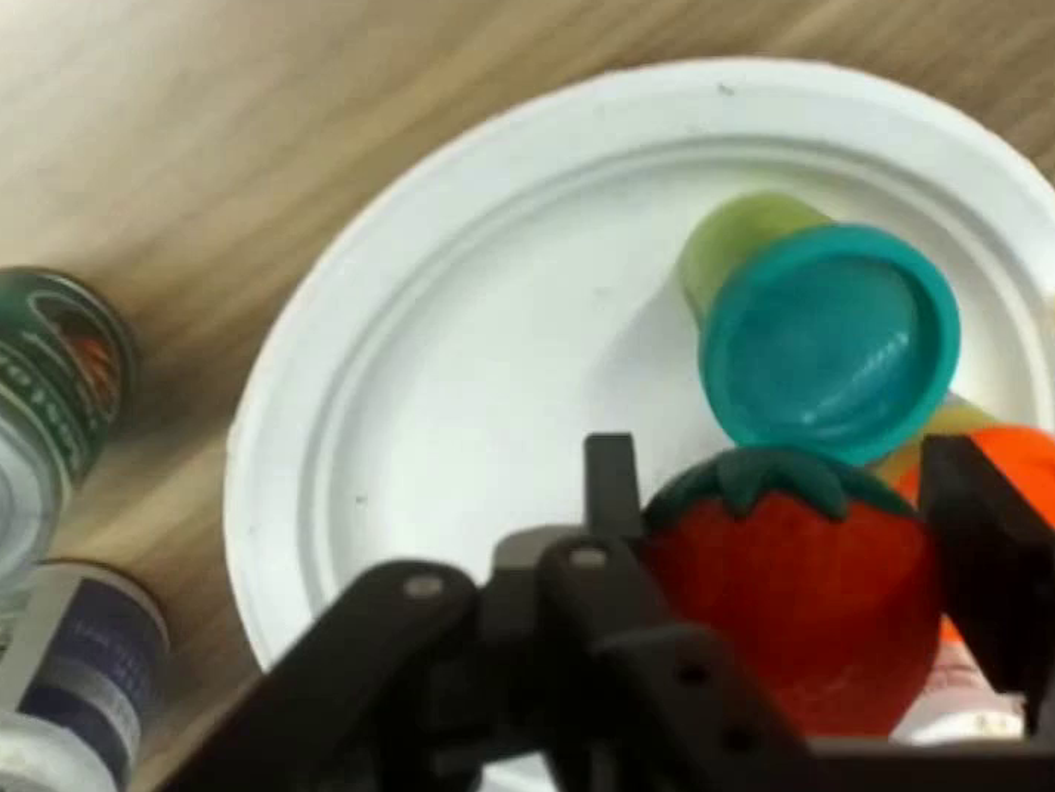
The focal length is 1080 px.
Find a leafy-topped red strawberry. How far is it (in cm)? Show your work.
Position in the image: (788, 554)
Edges: (698, 465), (921, 683)
Size in the image = √((921 - 698)² + (683 - 465)²) = 312 px
Physical size ≈ 4.2 cm
Distance = focal length · physical size / size in the image = 1080 · 4.2 / 312 = 14.5 cm
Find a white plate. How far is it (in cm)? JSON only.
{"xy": [485, 336], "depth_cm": 25.1}
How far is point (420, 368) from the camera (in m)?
0.25
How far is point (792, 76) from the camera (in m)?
0.22
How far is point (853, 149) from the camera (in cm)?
23.0
